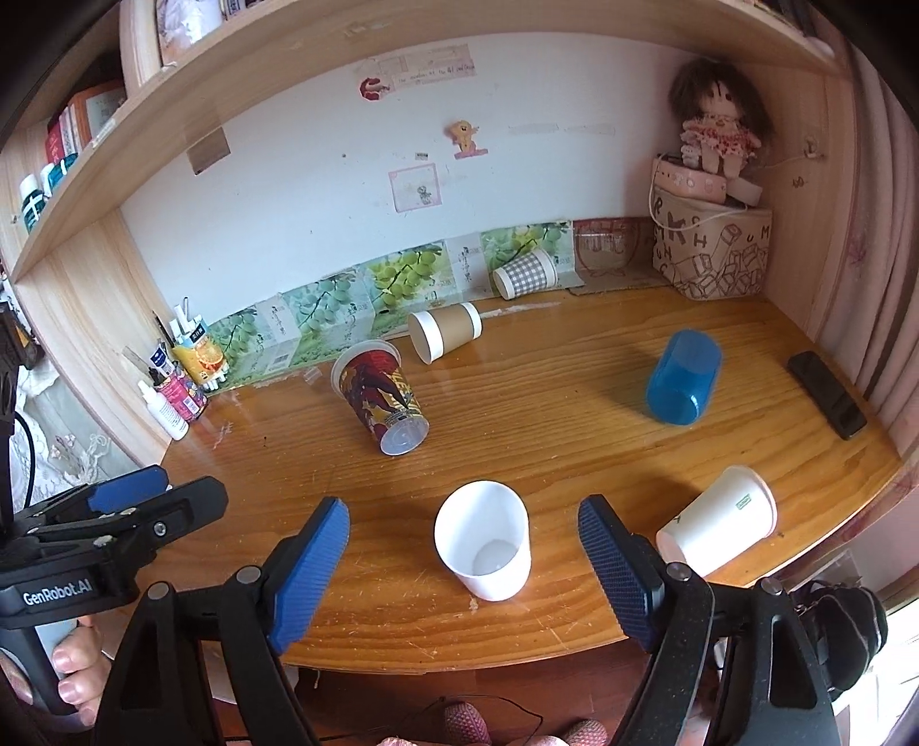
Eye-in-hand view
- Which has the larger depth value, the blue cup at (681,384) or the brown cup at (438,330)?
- The brown cup
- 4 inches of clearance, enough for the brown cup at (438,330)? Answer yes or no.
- Yes
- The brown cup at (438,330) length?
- 4 inches
